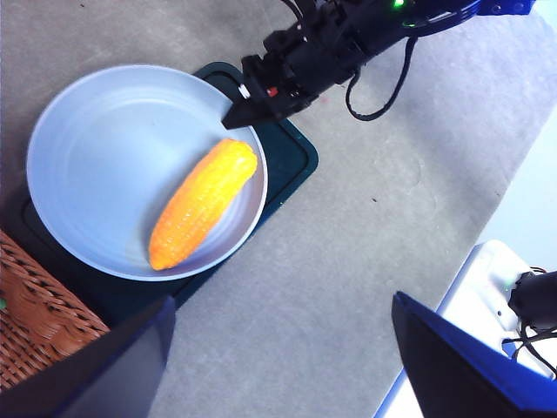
**Would you say the basket near 34,322 is behind the plate near 104,165, depth-wise, from the camera's view?
(1) Yes (2) No**
2

**the depth at the corn near 203,201?
(1) 8 cm (2) 4 cm (3) 17 cm (4) 34 cm**
4

**the depth at pixel 129,304?
(1) 64 cm (2) 34 cm**
2

**Compute the depth of pixel 17,394 in camera coordinates.
(1) 7 cm (2) 21 cm (3) 37 cm (4) 12 cm**
1

**how much behind pixel 105,239 is pixel 265,128
(1) 6 cm (2) 10 cm**
2

**Distance, the basket near 34,322 to the plate near 104,165?
(1) 14 cm (2) 9 cm (3) 5 cm**
1

**If I'm looking through this camera, how far away is pixel 302,226?
(1) 23 cm (2) 42 cm (3) 13 cm (4) 7 cm**
2

